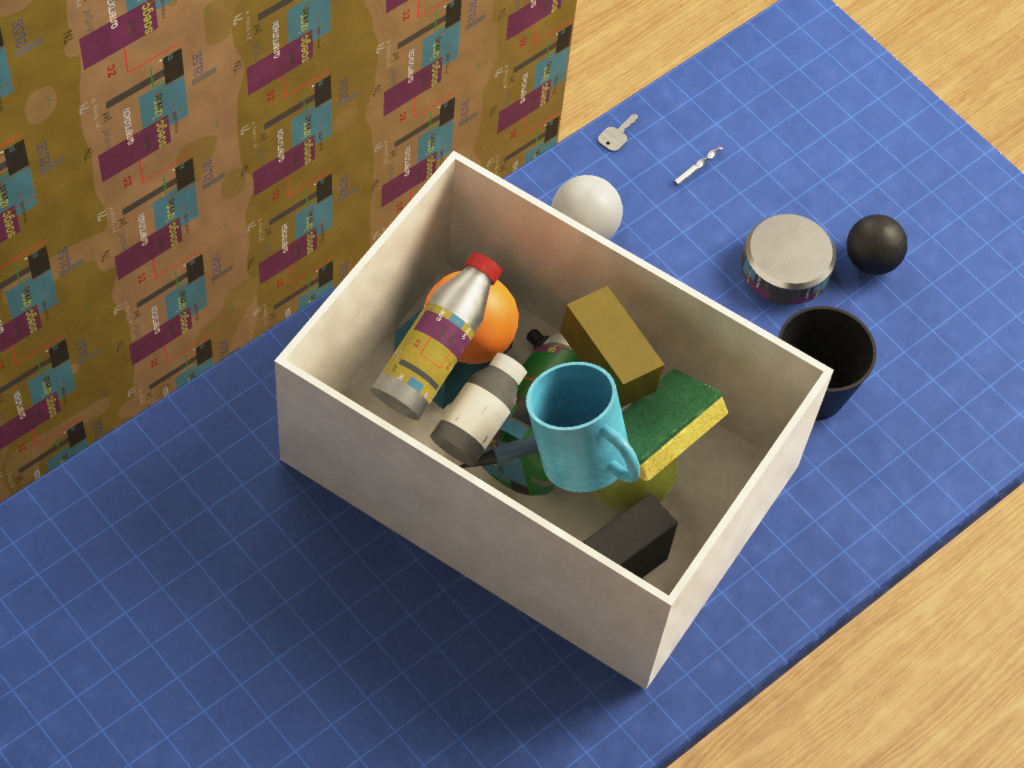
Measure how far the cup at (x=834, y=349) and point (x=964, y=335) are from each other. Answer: 0.14 m
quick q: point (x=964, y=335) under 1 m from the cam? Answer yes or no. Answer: No
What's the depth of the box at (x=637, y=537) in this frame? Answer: 1.86 m
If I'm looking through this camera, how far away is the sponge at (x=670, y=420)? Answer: 1.85 m
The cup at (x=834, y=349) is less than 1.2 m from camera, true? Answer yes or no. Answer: No
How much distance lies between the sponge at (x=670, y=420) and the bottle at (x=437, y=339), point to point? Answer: 0.21 m
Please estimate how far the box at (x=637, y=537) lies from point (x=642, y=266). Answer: 0.23 m
